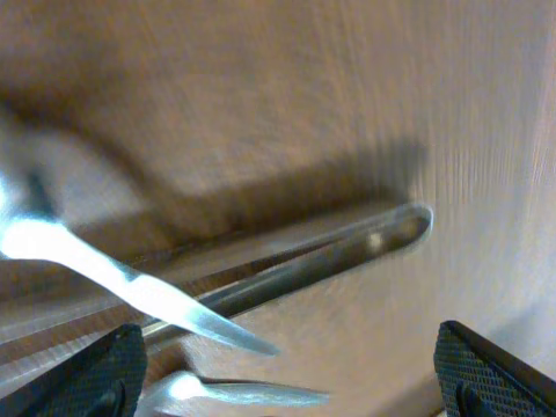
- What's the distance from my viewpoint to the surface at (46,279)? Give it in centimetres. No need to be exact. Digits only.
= 11
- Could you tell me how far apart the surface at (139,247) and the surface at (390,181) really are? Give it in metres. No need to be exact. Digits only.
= 0.10
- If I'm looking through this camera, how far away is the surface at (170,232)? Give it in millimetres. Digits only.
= 124
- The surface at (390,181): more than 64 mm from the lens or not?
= Yep.
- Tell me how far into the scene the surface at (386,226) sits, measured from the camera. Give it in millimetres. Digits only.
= 163
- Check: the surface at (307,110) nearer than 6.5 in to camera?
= Yep.
